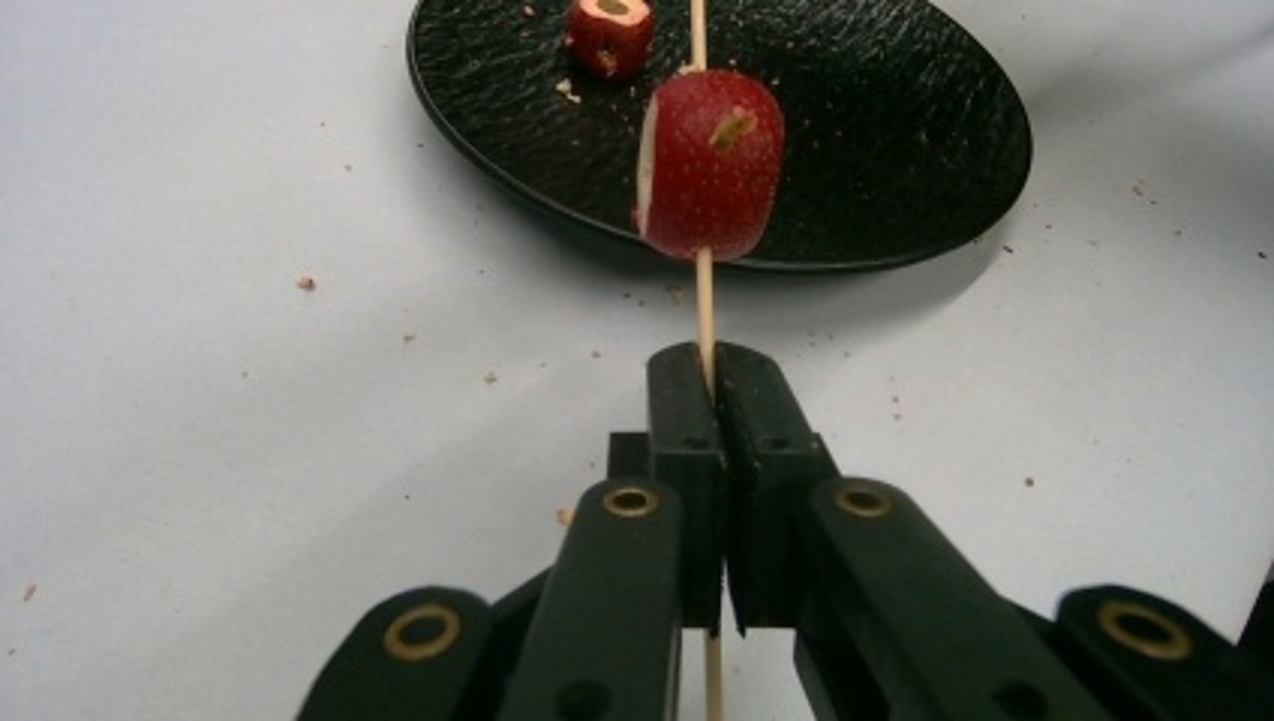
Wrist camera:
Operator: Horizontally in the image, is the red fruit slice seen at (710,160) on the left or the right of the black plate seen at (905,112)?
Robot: Left
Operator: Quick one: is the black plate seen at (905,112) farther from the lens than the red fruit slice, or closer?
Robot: Farther
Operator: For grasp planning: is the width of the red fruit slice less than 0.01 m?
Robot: Nope
